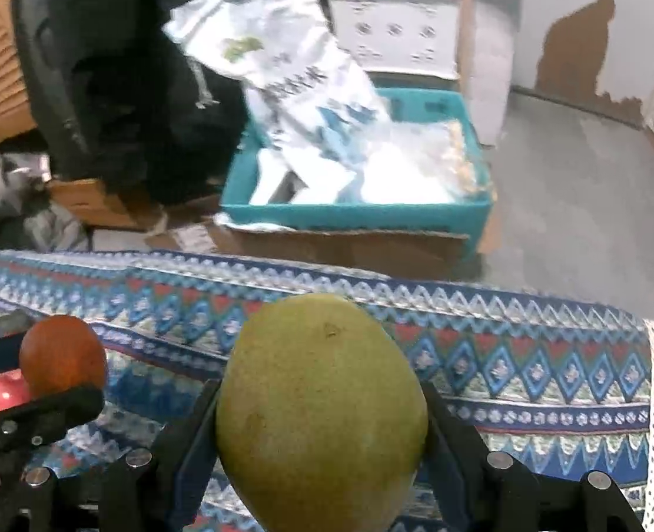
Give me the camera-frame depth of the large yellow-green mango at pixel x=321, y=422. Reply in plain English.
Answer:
From where the picture was taken, the large yellow-green mango at pixel x=321, y=422 is about 74 mm away.
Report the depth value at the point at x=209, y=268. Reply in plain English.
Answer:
Seen from the camera, the point at x=209, y=268 lies at a depth of 363 mm.
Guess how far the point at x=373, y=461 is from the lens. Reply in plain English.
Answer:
The image puts the point at x=373, y=461 at a depth of 73 mm.
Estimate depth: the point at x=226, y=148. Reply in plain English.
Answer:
By my estimate, the point at x=226, y=148 is 604 mm from the camera.
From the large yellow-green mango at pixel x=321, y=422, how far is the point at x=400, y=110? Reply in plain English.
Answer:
A string stretched from the large yellow-green mango at pixel x=321, y=422 to the point at x=400, y=110 would measure 599 mm.
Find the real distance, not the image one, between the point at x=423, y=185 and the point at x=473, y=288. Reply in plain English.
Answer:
The straight-line distance between the point at x=423, y=185 and the point at x=473, y=288 is 185 mm.
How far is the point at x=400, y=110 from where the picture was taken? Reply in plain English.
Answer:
The camera is separated from the point at x=400, y=110 by 576 mm.
